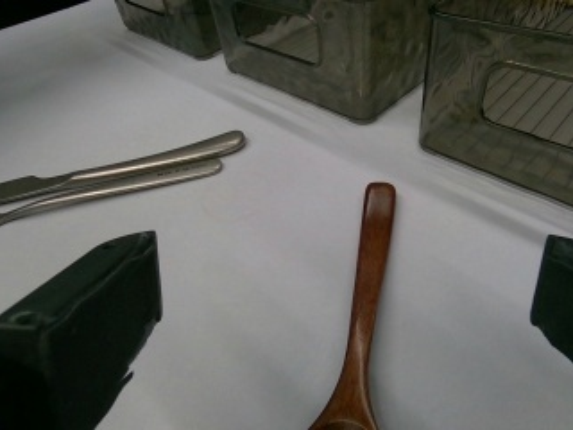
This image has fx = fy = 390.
<question>If I'm looking through this camera, how far away is the brown wooden spoon seen at (373, 269)? No need to be exact.</question>
<answer>16 cm</answer>
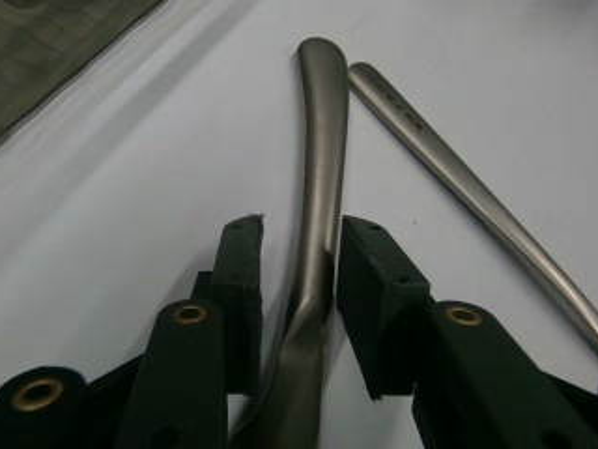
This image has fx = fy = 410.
<question>If I'm looking through this camera, how far away is the metal utensil handle seen at (324, 141)? No need to be exact.</question>
<answer>13 cm</answer>
